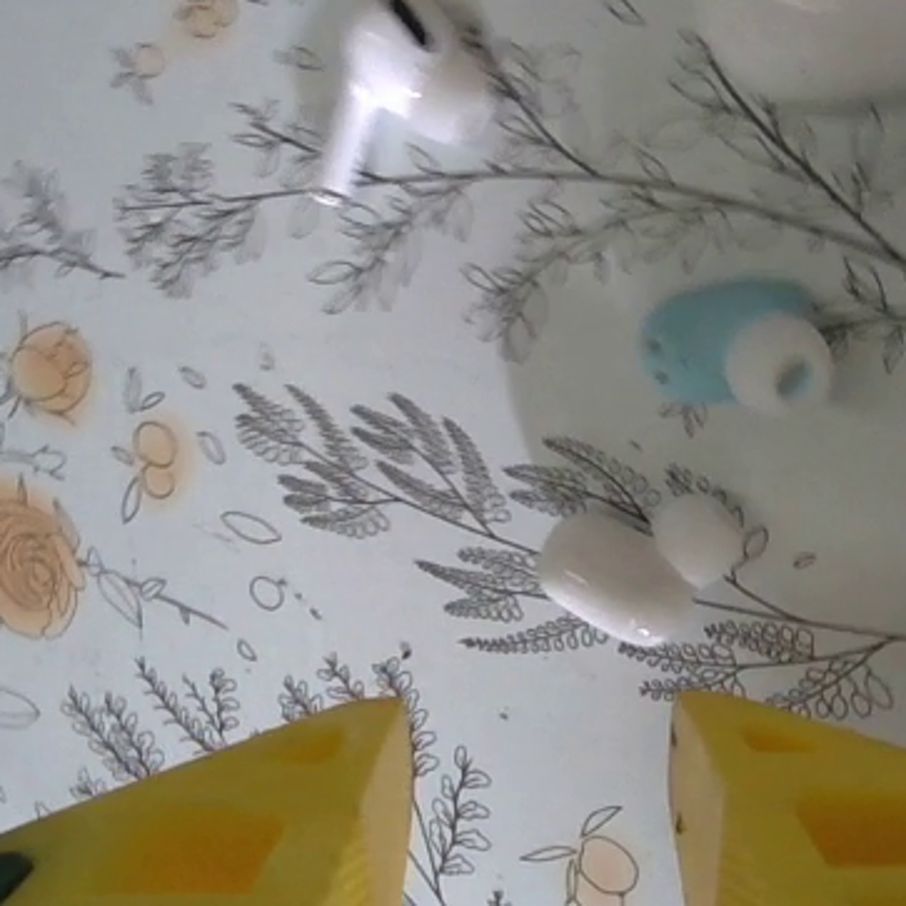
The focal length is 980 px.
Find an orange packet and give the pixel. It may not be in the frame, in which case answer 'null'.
null
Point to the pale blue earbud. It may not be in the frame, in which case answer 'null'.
<735, 345>
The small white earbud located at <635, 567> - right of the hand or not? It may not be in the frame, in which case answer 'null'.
yes
